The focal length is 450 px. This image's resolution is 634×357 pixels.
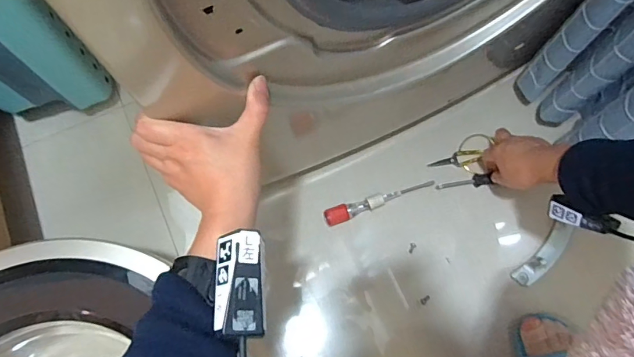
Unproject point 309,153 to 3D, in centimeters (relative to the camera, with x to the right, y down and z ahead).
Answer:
(-1.1, -3.9, 69.4)

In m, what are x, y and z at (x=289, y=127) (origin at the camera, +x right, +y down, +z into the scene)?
(-0.041, -0.078, 0.682)

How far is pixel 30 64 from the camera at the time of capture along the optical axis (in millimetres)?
567

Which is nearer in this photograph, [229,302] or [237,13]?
[229,302]

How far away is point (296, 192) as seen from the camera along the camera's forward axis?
686 mm

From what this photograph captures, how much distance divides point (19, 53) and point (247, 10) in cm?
38.8

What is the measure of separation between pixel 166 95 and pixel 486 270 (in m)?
0.510

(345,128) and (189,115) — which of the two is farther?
(345,128)

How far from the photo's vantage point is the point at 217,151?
37.4 centimetres

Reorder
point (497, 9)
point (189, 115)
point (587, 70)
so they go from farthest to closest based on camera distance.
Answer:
point (587, 70) → point (497, 9) → point (189, 115)

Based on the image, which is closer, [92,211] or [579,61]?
[579,61]

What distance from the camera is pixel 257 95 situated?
37.9 cm

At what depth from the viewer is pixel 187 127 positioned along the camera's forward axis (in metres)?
0.383

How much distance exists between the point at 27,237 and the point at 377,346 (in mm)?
544

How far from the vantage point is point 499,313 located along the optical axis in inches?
24.81

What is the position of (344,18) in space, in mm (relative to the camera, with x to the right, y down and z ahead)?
(24, -137, 382)

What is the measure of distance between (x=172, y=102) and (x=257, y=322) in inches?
7.76

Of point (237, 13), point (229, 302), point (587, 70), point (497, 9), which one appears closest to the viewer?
point (229, 302)

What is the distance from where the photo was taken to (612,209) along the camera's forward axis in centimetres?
44.7

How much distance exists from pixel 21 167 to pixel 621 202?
0.809m

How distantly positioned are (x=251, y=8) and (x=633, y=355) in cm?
33.6

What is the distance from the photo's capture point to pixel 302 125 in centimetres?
68.7

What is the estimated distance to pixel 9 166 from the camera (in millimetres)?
678
